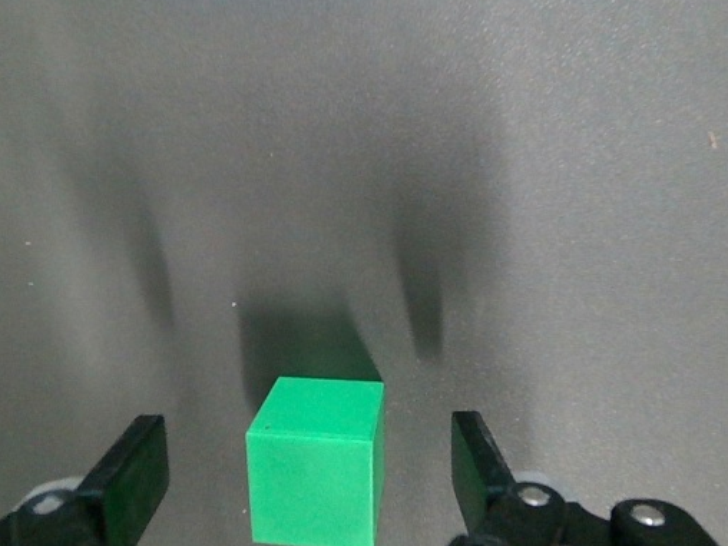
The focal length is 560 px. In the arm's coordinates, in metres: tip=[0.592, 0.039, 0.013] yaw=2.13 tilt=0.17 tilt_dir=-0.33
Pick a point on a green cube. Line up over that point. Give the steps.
Green cube: at (314, 439)
Spot straight below the gripper: (310, 455)
Offset right in the image ≈ 0.005 m
Offset up in the image ≈ 0.016 m
Image right, in the arm's axes = (cos(yaw), sin(yaw)) = (cos(2.13), sin(2.13)) = (-0.531, 0.848)
Image up, in the arm's axes = (-sin(yaw), cos(yaw)) = (-0.848, -0.531)
Move = offset right × image right + offset up × image up = 0.005 × (-0.531, 0.848) + 0.016 × (-0.848, -0.531) = (-0.016, -0.004) m
New position = tip + move = (0.592, 0.039) + (-0.016, -0.004) = (0.576, 0.035) m
Distance to move = √((-0.016)² + (-0.004)²) = 0.016 m
Lined up before moving (within 0.02 m)? 0.016 < 0.02, so yes
